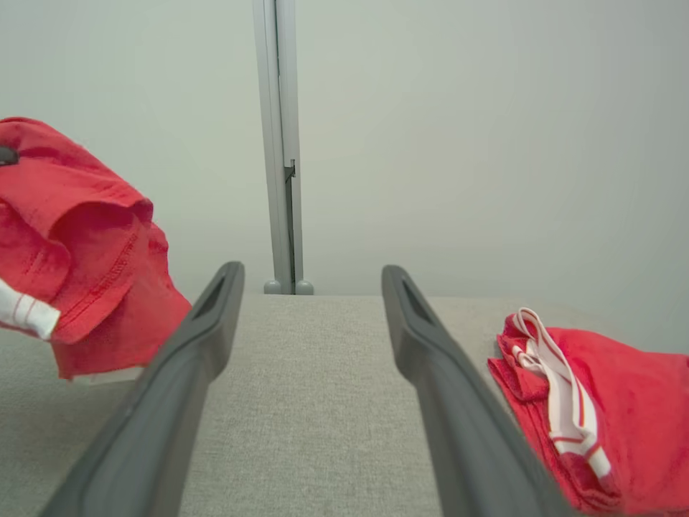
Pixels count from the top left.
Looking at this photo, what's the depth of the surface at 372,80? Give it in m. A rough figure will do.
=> 0.60 m
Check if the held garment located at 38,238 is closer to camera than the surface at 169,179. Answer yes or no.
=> yes
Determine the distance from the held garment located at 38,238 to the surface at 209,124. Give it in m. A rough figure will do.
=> 0.54 m
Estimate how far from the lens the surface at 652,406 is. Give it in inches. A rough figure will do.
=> 10 in
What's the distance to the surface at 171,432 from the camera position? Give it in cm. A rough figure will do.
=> 6 cm
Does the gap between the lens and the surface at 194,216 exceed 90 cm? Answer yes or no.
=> no
